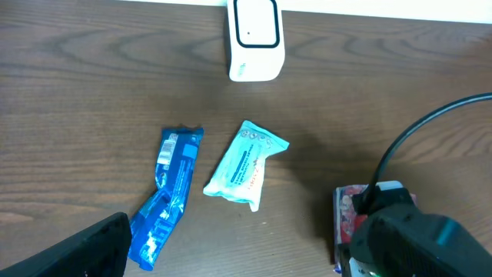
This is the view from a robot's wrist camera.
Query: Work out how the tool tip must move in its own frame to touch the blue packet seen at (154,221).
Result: left: 11.4 cm, down: 15.4 cm, forward: 15.8 cm
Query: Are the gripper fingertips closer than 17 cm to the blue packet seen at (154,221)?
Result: no
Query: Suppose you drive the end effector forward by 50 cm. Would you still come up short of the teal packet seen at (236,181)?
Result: no
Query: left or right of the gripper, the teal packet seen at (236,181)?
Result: left
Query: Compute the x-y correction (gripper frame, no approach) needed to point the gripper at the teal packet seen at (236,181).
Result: left: 1.6 cm, down: 13.3 cm
